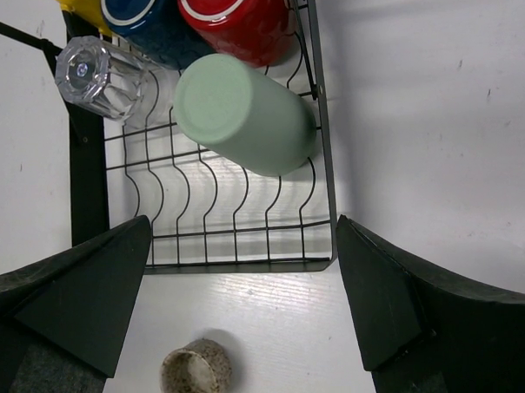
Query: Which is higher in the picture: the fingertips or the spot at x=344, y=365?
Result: the fingertips
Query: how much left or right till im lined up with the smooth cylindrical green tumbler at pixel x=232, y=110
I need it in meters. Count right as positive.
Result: -0.009
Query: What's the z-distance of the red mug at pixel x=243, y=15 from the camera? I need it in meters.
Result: 0.270
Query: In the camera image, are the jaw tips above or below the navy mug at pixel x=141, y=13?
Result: below
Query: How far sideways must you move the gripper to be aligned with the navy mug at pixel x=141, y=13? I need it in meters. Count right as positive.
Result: -0.097
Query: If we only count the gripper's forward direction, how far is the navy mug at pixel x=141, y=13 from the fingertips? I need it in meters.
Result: 0.228
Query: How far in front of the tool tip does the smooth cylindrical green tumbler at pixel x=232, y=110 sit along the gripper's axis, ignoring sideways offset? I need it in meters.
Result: 0.092
